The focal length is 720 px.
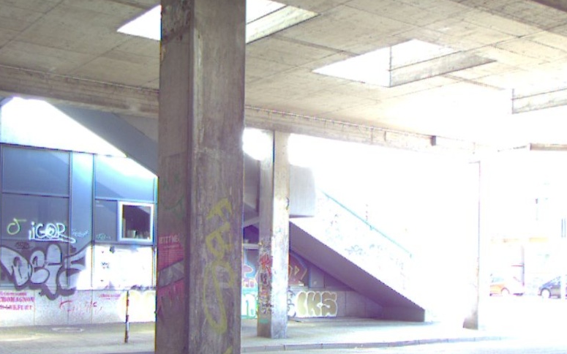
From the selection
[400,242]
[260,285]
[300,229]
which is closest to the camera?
[260,285]

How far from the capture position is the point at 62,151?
1685 cm

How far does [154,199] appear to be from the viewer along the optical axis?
17.9ft

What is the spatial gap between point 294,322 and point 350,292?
489 centimetres

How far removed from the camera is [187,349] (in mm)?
5081

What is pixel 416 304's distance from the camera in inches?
852

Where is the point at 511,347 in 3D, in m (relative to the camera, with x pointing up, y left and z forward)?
(-3.20, -4.39, 14.40)

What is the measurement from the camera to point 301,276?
21.1m

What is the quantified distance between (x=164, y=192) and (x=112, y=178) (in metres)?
12.7

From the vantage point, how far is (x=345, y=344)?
48.6ft

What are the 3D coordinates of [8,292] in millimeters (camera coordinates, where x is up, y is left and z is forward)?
(-2494, 6301, 15708)

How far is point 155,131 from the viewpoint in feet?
18.2

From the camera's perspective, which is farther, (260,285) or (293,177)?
(293,177)

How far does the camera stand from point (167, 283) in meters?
5.20

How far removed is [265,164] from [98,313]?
5420 mm

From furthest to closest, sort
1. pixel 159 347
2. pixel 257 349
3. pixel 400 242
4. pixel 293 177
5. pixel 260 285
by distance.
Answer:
pixel 400 242 → pixel 293 177 → pixel 260 285 → pixel 257 349 → pixel 159 347

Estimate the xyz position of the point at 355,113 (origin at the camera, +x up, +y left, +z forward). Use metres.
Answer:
(1.38, -1.60, 17.37)

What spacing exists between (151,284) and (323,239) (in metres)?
14.1

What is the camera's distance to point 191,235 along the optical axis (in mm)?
5204

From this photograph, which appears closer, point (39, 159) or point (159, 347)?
point (159, 347)

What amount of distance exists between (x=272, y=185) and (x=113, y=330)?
463 cm

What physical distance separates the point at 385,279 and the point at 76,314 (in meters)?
8.78

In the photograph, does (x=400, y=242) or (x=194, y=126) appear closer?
(x=194, y=126)
